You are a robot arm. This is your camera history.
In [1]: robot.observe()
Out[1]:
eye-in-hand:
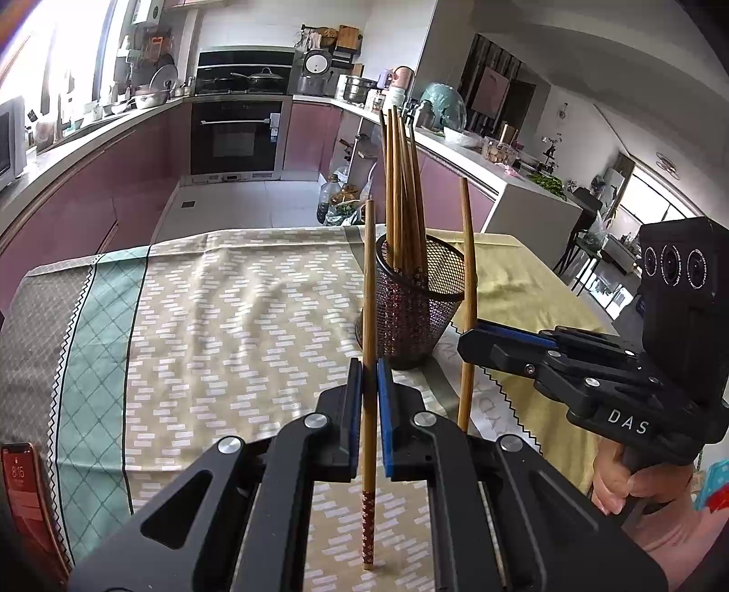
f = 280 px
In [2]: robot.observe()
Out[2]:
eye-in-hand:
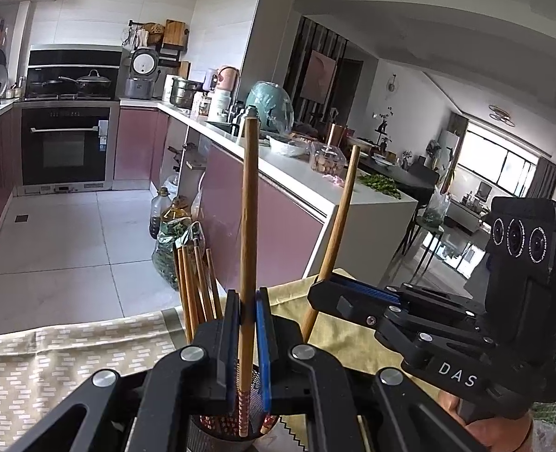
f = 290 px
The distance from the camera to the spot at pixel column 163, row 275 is 1.45 meters.
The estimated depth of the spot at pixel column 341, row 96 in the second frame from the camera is 4.04 meters.
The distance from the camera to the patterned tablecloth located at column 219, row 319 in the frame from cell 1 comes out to 0.25 meters.
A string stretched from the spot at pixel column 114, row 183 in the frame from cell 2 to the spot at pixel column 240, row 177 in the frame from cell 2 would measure 1.57 meters.
